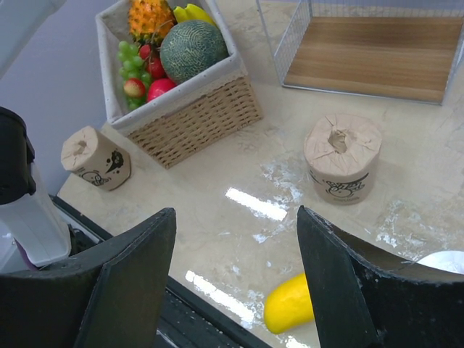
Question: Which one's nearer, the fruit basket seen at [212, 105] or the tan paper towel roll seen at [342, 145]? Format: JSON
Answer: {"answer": "tan paper towel roll"}

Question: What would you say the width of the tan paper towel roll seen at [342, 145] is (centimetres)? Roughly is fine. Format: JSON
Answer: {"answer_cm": 10}

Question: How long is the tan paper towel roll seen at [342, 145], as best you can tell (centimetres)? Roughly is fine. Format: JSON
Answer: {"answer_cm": 14}

